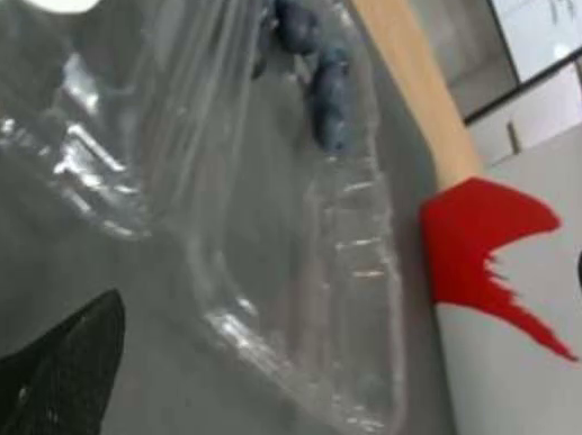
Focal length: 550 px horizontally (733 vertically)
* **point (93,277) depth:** 14.6 centimeters
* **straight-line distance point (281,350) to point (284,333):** 0.6 centimeters
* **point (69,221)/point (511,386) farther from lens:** point (511,386)
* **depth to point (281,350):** 21.2 centimeters
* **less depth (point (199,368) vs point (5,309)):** point (5,309)
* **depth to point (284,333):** 21.7 centimeters
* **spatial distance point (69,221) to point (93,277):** 1.3 centimeters
